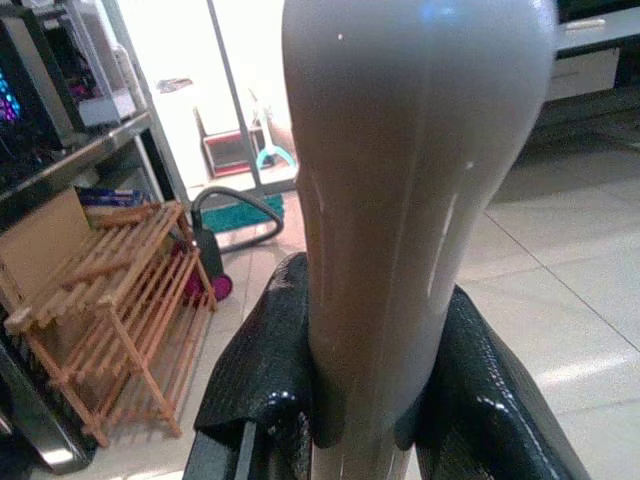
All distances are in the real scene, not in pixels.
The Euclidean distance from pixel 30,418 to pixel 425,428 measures 120.3cm.
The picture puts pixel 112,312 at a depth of 88.5cm.
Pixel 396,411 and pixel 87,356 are 118.8cm apart.
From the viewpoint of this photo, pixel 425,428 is 6.7cm away.
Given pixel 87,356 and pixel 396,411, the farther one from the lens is pixel 87,356.
